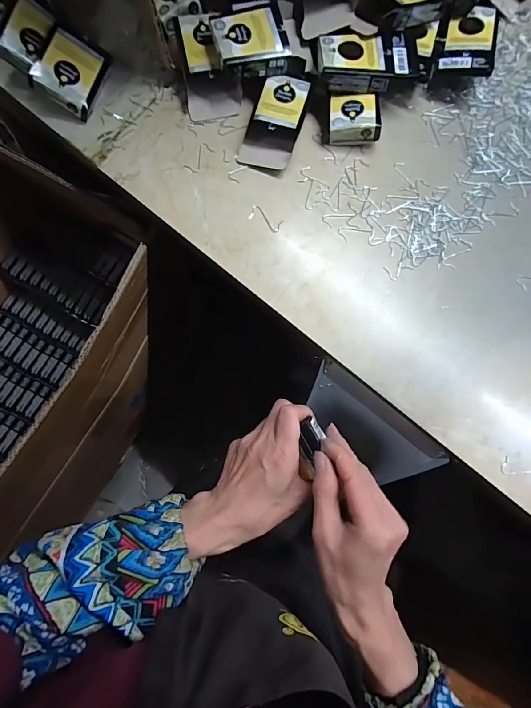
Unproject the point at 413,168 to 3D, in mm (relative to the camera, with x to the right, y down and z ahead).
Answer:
(158, -197, 377)

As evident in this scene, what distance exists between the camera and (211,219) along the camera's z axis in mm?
363

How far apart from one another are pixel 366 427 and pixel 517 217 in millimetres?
266

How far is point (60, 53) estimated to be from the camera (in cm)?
35.2

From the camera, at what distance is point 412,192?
14.61 inches

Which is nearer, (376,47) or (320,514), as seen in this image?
(320,514)

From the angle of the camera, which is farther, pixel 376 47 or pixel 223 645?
pixel 376 47

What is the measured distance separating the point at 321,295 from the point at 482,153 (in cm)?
24.0

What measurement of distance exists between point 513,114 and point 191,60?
0.352 meters

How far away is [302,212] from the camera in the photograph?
1.195ft

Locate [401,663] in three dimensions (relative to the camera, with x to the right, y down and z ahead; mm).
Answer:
(103, 234, 268)

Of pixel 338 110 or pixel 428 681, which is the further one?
pixel 338 110

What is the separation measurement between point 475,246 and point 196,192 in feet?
0.951

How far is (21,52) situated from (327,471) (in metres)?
0.492

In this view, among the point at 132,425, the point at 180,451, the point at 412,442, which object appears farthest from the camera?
the point at 180,451

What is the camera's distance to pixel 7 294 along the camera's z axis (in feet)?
2.250

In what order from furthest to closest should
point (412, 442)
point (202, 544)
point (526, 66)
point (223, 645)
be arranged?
point (526, 66), point (412, 442), point (202, 544), point (223, 645)

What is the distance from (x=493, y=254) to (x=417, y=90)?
0.208m

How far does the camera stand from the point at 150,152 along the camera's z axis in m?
0.376

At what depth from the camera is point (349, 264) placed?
1.162ft

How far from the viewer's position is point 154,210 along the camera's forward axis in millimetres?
363

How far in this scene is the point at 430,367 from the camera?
340 mm

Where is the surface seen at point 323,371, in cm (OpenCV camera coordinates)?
(5.9, 1.7, 35.8)
